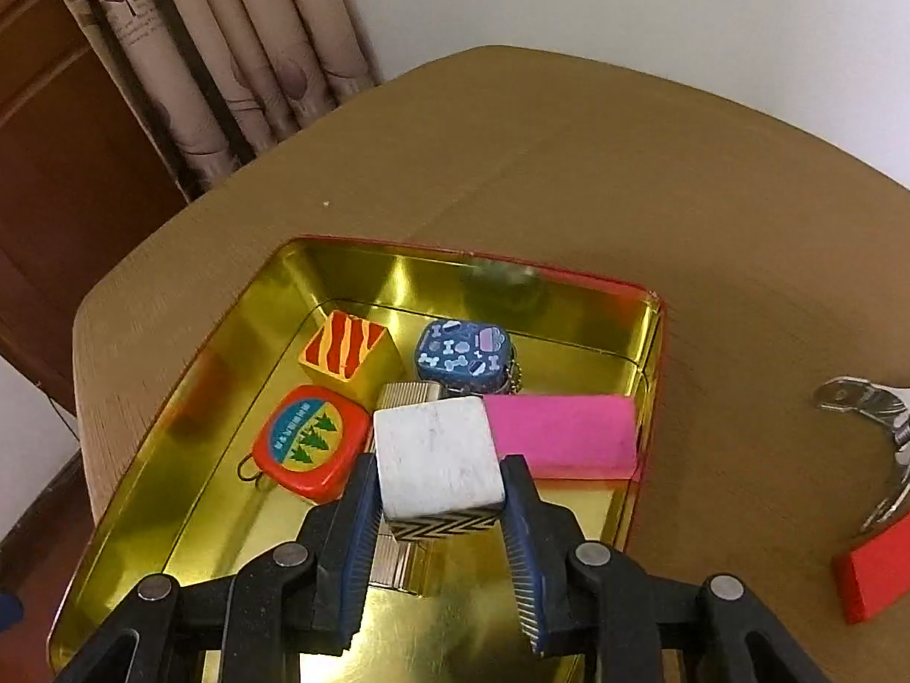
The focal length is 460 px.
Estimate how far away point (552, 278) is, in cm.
16.9
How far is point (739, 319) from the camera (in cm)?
18.7
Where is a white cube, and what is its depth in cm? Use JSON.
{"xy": [438, 461], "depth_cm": 10.9}
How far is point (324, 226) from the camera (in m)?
0.309
